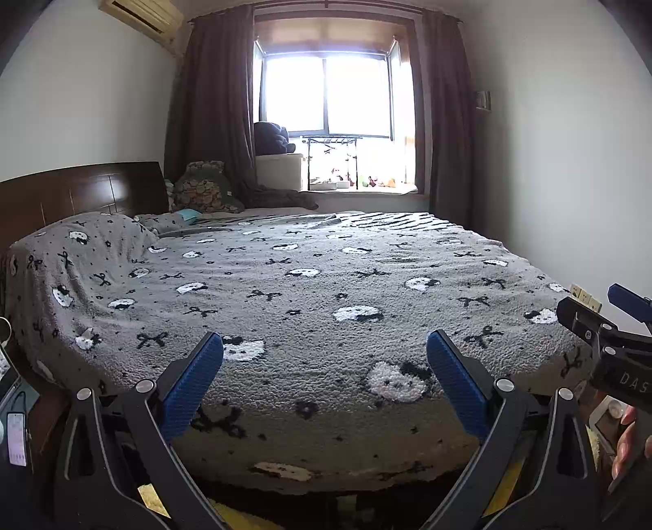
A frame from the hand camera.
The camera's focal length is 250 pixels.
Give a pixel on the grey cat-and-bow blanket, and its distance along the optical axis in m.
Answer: column 310, row 285, 0.61 metres
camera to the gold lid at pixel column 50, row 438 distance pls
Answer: gold lid not found
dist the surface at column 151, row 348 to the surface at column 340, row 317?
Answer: 0.36 metres
